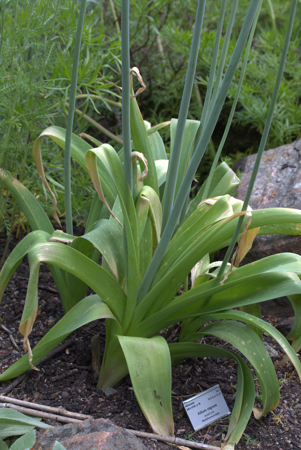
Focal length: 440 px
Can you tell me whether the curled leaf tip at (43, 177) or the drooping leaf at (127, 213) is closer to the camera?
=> The drooping leaf
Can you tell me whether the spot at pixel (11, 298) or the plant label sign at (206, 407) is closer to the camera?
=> The plant label sign at (206, 407)
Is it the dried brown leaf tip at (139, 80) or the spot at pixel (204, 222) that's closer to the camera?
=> The dried brown leaf tip at (139, 80)
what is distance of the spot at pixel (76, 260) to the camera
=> 76.9cm
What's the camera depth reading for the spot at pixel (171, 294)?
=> 82.6cm
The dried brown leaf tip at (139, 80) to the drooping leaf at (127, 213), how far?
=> 22.7cm
